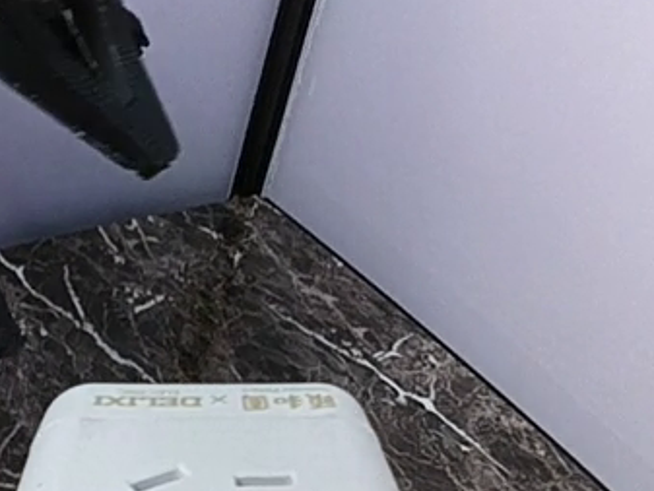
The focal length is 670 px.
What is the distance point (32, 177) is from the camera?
2.077ft

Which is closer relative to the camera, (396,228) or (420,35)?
(420,35)

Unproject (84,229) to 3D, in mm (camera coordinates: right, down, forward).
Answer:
(-253, -18, 664)

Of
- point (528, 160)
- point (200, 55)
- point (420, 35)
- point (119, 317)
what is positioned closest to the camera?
point (119, 317)

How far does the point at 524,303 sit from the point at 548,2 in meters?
0.292

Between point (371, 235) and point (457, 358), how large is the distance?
17.1 centimetres

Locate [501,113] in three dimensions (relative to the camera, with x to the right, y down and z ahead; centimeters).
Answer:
(17.5, -13.0, 63.9)

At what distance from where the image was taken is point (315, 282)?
0.720 meters

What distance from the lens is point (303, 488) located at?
0.083m

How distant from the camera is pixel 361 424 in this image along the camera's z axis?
101 millimetres

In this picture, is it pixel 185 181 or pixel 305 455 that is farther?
pixel 185 181

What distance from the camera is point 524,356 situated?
2.167 feet

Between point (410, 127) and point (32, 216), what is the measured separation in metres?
0.417

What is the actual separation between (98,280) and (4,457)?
227 millimetres

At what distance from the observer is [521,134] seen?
0.629 meters

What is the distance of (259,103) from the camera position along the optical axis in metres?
0.826

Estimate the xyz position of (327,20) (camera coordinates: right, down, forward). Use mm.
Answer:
(6, -267, 764)

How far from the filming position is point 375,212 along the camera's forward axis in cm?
76.7

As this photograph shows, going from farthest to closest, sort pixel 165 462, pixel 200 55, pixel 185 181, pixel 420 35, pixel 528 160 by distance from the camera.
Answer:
pixel 185 181
pixel 200 55
pixel 420 35
pixel 528 160
pixel 165 462

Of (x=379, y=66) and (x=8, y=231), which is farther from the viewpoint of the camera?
(x=379, y=66)

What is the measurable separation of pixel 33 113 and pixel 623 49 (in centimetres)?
55.7

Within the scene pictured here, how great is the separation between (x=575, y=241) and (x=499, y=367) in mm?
161

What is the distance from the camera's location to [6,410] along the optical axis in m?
0.440
